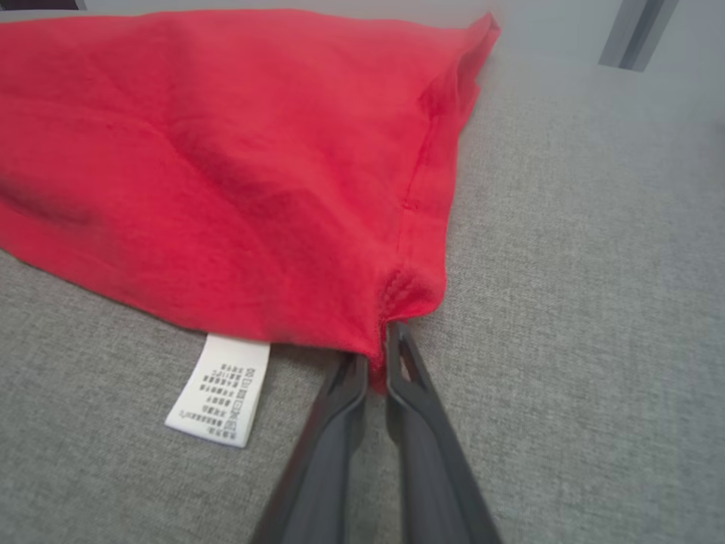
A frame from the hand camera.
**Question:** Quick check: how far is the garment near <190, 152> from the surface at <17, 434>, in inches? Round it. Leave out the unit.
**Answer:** 4

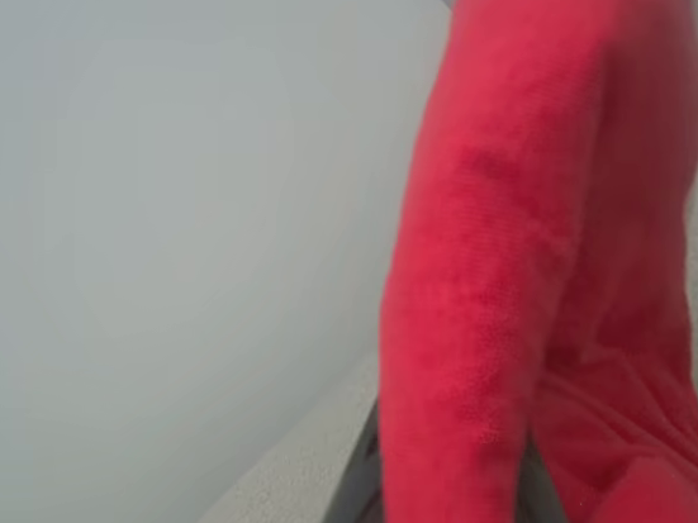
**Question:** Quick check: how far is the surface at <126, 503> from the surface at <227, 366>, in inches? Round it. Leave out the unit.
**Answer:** 11

